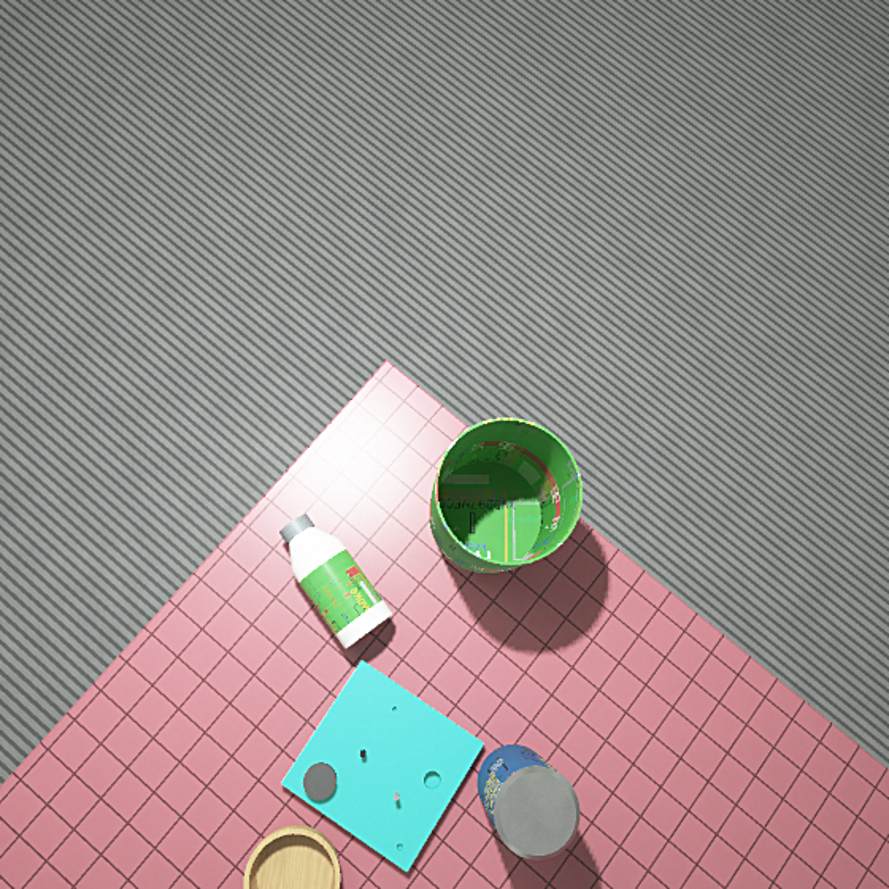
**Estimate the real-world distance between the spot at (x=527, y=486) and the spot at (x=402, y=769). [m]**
0.28 metres

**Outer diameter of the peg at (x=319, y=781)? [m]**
0.03 metres

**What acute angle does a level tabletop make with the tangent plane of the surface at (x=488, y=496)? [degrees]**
0 degrees

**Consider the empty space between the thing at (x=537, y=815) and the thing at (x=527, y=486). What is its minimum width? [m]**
0.15 metres

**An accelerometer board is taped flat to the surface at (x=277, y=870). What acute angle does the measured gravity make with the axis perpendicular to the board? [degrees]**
0 degrees

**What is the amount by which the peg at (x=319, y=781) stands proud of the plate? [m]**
0.01 metres

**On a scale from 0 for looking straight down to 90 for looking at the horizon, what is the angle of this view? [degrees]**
14 degrees

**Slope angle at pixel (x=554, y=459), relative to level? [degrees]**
90 degrees

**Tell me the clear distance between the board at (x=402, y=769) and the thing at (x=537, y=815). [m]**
0.01 metres

